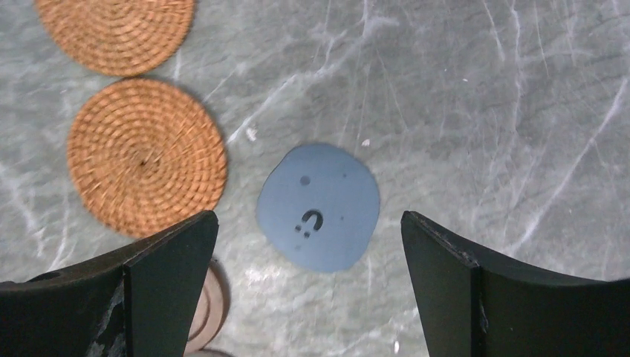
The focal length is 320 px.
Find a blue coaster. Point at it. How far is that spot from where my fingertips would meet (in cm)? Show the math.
Where the fingertips would meet: pixel (308, 217), depth ≈ 14.9 cm
Blue coaster: pixel (318, 200), depth ≈ 22.2 cm
Forward = object depth - fingertip depth = 22.2 - 14.9 = 7.3 cm
Right of the fingertips ≈ 0.4 cm
Down from the fingertips ≈ -0.3 cm
Distance = sqrt(forward^2 + right^2 + down^2) = sqrt(7.3^2 + 0.4^2 + (-0.3)^2) = 7.3 cm
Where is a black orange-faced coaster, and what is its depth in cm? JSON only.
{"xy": [211, 312], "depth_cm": 22.9}
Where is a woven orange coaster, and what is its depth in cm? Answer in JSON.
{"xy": [147, 160], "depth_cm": 21.5}
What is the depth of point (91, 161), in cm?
21.6
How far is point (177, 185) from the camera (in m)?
0.217
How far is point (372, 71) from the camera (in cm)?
20.9
